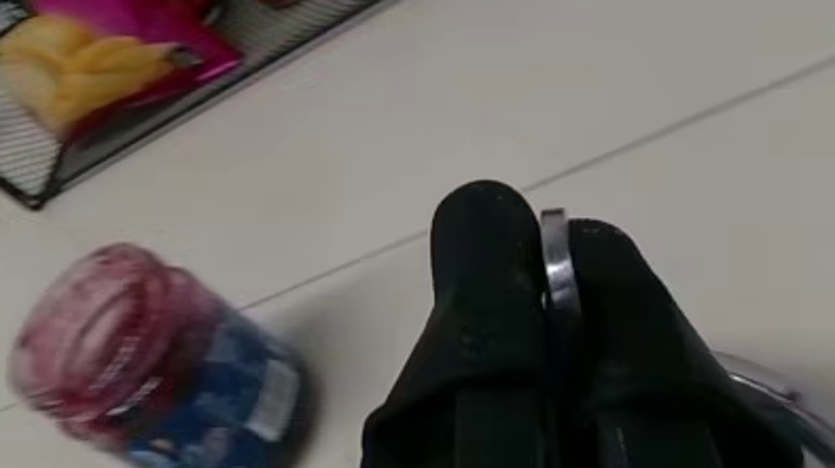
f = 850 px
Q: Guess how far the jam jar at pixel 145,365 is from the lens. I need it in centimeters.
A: about 23.4 centimeters
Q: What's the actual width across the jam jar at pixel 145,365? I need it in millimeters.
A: about 55 millimeters
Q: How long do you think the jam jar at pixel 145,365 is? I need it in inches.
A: about 3.7 inches
